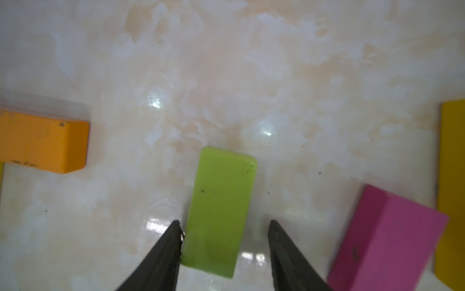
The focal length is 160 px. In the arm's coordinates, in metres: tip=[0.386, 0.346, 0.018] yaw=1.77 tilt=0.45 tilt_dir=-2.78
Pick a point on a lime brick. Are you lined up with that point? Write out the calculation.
Lime brick: at (221, 201)
Where the gripper would land: (228, 234)
Error right in the image ≈ -0.003 m
Error up in the image ≈ 0.023 m
Image right, in the arm's axes = (cos(yaw), sin(yaw)) = (cos(1.77), sin(1.77)) = (-0.198, 0.980)
Image up, in the arm's axes = (-sin(yaw), cos(yaw)) = (-0.980, -0.198)
Move = error right × image right + error up × image up = -0.003 × (-0.198, 0.980) + 0.023 × (-0.980, -0.198) = (-0.022, -0.007) m
Target = tip + move = (0.386, 0.346) + (-0.022, -0.007) = (0.364, 0.339) m
Distance to move = √((-0.022)² + (-0.007)²) = 0.023 m
Lined up (within 0.02 m)? 0.023 ≥ 0.02, so no
